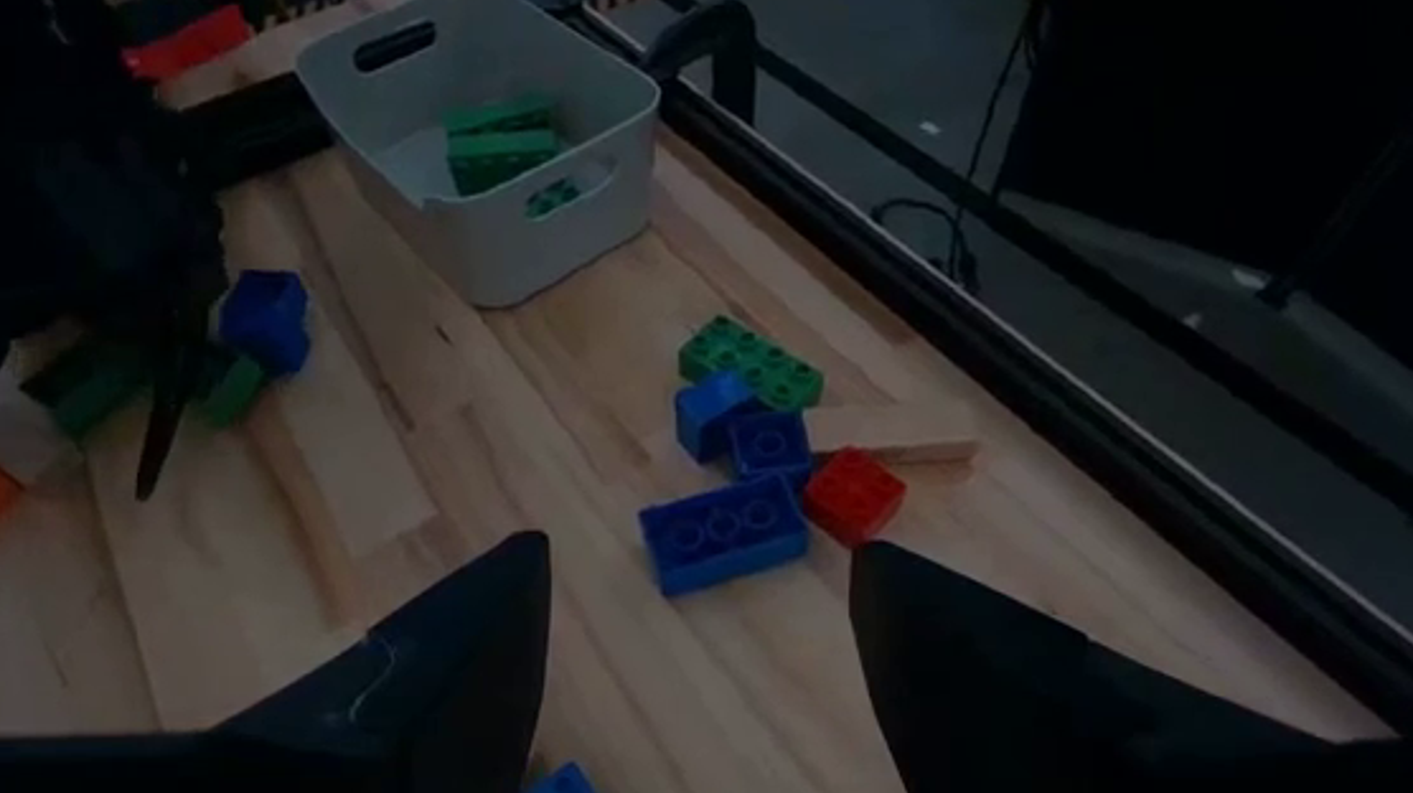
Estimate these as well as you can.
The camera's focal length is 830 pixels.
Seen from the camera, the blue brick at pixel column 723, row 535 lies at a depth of 343 mm.
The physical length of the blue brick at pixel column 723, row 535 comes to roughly 64 mm.
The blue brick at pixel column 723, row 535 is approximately 36 mm in width.
